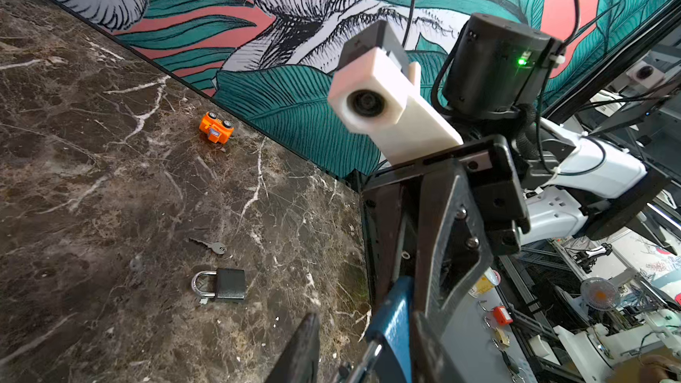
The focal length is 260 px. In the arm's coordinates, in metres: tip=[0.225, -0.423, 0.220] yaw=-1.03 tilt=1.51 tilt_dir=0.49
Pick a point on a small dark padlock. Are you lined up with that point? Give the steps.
Small dark padlock: pixel (229, 278)
Going straight down, the gripper lands: below the picture
Offset right in the picture ≈ -0.028 m
Offset up in the picture ≈ 0.131 m
Picture right, in the arm's axes = (cos(yaw), sin(yaw)) = (cos(-1.03), sin(-1.03)) = (0.515, -0.857)
Picture up, in the arm's axes = (-sin(yaw), cos(yaw)) = (0.857, 0.515)
Move = offset right × picture right + offset up × picture up = -0.028 × (0.515, -0.857) + 0.131 × (0.857, 0.515) = (0.098, 0.091) m
Goal = tip + move = (0.225, -0.423) + (0.098, 0.091) = (0.323, -0.332) m
Length of the move = √(0.098² + 0.091²) = 0.134 m
Lined up (within 0.02 m)? 0.134 ≥ 0.02, so no
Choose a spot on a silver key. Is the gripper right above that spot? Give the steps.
Silver key: pixel (219, 249)
Going straight down, the gripper lands: below the picture
Offset right in the picture ≈ -0.051 m
Offset up in the picture ≈ 0.164 m
Picture right, in the arm's axes = (cos(yaw), sin(yaw)) = (cos(-1.03), sin(-1.03)) = (0.515, -0.857)
Picture up, in the arm's axes = (-sin(yaw), cos(yaw)) = (0.857, 0.515)
Move = offset right × picture right + offset up × picture up = -0.051 × (0.515, -0.857) + 0.164 × (0.857, 0.515) = (0.114, 0.128) m
Goal = tip + move = (0.225, -0.423) + (0.114, 0.128) = (0.339, -0.295) m
Length of the move = √(0.114² + 0.128²) = 0.171 m
Lined up (within 0.02 m)? 0.171 ≥ 0.02, so no
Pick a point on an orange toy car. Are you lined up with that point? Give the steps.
Orange toy car: pixel (219, 129)
Going straight down, the gripper lands: below the picture
Offset right in the picture ≈ -0.136 m
Offset up in the picture ≈ 0.323 m
Picture right, in the arm's axes = (cos(yaw), sin(yaw)) = (cos(-1.03), sin(-1.03)) = (0.515, -0.857)
Picture up, in the arm's axes = (-sin(yaw), cos(yaw)) = (0.857, 0.515)
Move = offset right × picture right + offset up × picture up = -0.136 × (0.515, -0.857) + 0.323 × (0.857, 0.515) = (0.207, 0.283) m
Goal = tip + move = (0.225, -0.423) + (0.207, 0.283) = (0.432, -0.140) m
Length of the move = √(0.207² + 0.283²) = 0.351 m
Lined up (within 0.02 m)? 0.351 ≥ 0.02, so no
